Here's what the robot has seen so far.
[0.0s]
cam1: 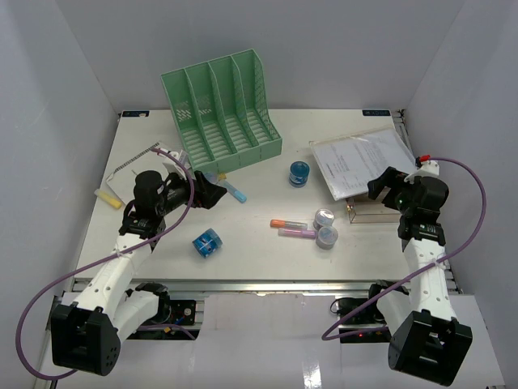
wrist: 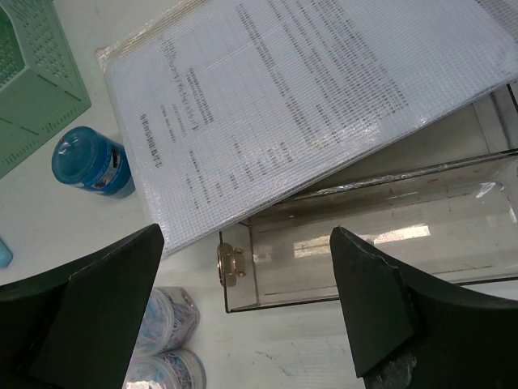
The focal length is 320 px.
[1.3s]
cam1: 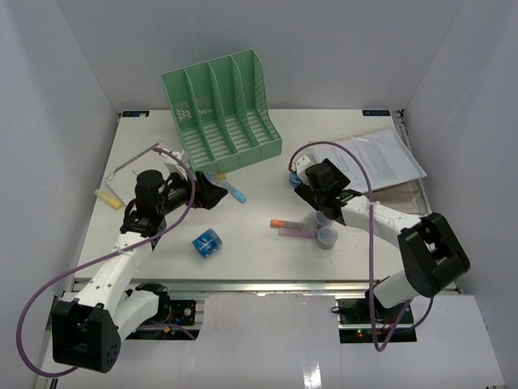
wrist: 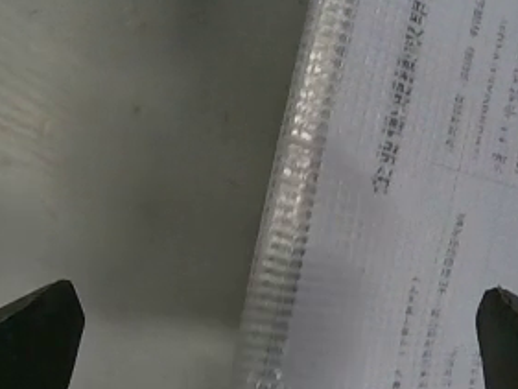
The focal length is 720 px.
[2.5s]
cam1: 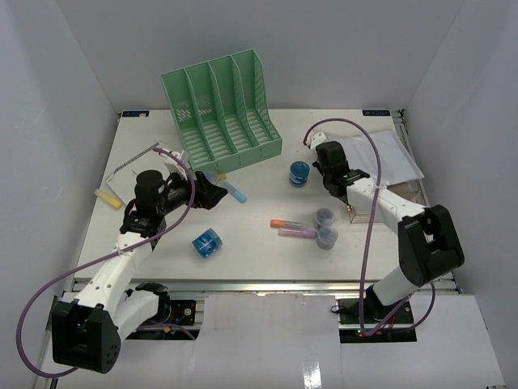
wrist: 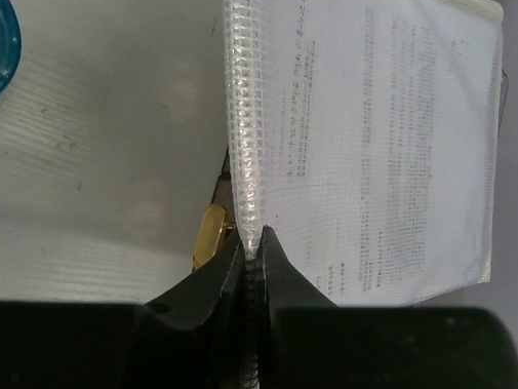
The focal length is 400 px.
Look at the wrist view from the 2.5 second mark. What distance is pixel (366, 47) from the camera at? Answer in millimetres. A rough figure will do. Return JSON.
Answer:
{"value_mm": 243}
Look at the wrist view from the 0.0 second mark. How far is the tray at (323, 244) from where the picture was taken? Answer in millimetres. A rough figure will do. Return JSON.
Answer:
{"value_mm": 290}
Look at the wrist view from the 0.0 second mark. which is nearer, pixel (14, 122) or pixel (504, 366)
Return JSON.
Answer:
{"value": "pixel (504, 366)"}
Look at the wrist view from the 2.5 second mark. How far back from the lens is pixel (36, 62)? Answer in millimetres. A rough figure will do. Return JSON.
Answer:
{"value_mm": 208}
